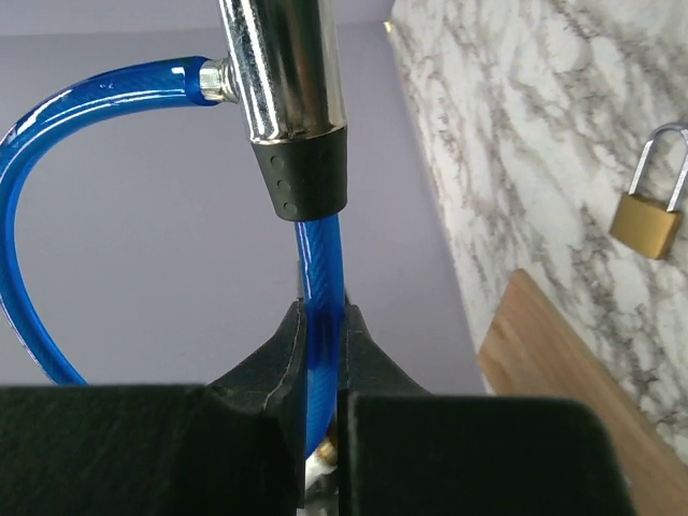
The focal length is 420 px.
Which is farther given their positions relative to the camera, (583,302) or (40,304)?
(40,304)

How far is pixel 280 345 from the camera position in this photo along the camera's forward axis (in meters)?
0.105

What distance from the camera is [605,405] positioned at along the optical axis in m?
0.459

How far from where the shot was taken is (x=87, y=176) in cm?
71.0

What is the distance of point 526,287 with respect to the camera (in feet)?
1.875

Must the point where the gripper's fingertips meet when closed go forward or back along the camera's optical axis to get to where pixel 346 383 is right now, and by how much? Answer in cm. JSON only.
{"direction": "back", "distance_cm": 6.8}

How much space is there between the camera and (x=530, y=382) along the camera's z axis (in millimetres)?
589

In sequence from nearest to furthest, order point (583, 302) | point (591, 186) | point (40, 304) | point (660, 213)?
point (660, 213) < point (591, 186) < point (583, 302) < point (40, 304)

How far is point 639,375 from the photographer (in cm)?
42.8

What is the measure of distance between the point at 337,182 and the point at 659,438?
478mm

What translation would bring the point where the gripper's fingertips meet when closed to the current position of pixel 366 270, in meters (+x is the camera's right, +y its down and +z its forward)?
(0.041, -0.006, 0.624)

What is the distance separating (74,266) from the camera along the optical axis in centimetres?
67.1

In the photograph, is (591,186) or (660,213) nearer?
(660,213)

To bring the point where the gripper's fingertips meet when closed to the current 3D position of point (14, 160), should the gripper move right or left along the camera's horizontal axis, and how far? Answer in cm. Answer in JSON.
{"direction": "left", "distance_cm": 11.2}

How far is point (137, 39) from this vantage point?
79.6cm

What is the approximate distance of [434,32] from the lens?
0.716m

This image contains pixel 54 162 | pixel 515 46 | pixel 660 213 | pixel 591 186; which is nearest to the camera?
pixel 660 213

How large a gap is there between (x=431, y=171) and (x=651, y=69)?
46.1 cm

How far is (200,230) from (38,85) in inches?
15.43

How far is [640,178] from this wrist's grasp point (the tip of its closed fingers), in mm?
385

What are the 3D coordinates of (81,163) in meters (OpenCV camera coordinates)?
(-0.454, -0.170, 0.713)

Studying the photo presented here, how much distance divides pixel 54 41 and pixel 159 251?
449 millimetres

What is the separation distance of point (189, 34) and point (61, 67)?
0.777 feet

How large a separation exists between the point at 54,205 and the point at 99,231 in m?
0.084

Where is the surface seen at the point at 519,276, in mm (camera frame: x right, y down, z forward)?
(240, 19, 583)

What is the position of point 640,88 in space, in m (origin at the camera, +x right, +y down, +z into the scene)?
(0.267, -0.159, 0.380)

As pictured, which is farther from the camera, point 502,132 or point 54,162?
point 54,162
